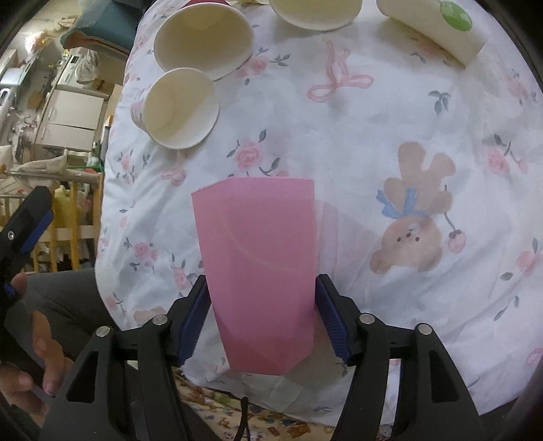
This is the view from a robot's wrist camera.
Where along the depth axis is the surface at (224, 173), counting from the camera? A rough figure will do.
Answer:
16 cm
How much depth separates the surface at (356, 336) from the surface at (162, 63)? A rough figure will do.
Answer:
6 cm
Can you tell how far the surface at (229, 342) is from the camera? A rough figure will do.
Answer:
10 cm
If I'm looking through this camera, how far away is the surface at (401, 178)? A rough figure will do.
Answer:
10 cm
